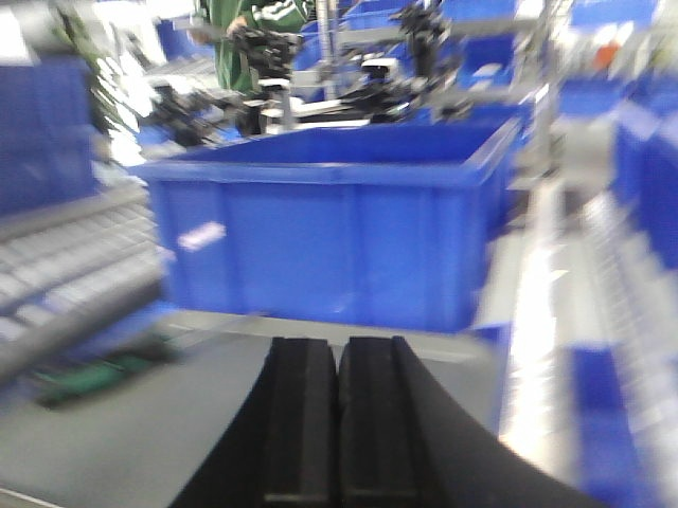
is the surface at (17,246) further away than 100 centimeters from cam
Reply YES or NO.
NO
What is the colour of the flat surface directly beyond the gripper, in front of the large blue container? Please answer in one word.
Grey
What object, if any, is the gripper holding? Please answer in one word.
Nothing
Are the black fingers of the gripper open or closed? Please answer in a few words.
The fingers are closed.
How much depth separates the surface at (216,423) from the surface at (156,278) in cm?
28.4 centimeters
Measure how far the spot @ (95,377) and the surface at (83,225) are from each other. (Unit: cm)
64.0 centimeters
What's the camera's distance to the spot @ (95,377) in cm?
41.7 centimeters
